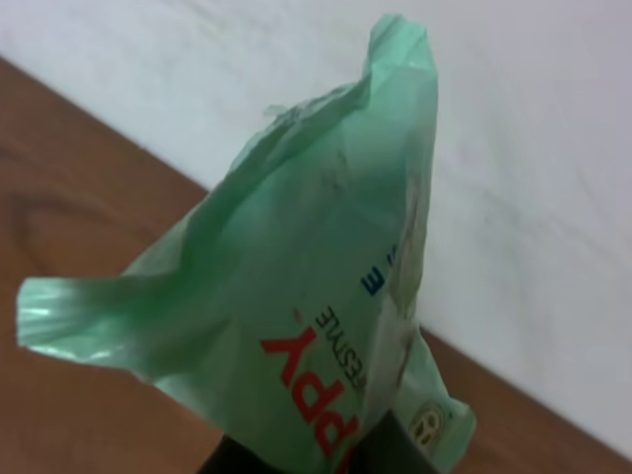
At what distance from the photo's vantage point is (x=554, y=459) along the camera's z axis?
365mm

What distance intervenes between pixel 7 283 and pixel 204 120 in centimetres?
16.5

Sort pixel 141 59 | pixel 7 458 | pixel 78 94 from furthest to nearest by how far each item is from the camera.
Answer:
pixel 78 94 → pixel 141 59 → pixel 7 458

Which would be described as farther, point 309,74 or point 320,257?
point 309,74

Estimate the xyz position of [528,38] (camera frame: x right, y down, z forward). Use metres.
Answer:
(0.096, -0.089, 0.200)

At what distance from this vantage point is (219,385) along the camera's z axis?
60 mm

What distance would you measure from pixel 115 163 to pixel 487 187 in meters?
0.275

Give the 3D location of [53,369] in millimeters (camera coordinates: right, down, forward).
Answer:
(-156, 79, 258)

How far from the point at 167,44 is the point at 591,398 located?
400 mm

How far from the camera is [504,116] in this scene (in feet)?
0.746

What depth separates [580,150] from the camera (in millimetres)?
224

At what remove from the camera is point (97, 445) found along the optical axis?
9.76 inches

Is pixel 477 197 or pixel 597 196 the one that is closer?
pixel 597 196

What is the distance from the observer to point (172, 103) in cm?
31.1

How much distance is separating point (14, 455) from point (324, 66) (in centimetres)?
26.9

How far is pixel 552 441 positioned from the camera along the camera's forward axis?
1.221 feet

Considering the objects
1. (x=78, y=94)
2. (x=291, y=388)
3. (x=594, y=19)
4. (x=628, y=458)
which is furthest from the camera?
(x=628, y=458)

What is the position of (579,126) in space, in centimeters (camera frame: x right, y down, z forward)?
(12.8, -5.4, 21.6)

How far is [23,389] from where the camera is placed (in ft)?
0.812

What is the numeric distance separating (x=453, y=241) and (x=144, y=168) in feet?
0.803

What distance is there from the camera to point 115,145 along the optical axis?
1.166ft

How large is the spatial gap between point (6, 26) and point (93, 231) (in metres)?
0.173

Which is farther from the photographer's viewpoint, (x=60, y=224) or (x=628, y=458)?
(x=628, y=458)
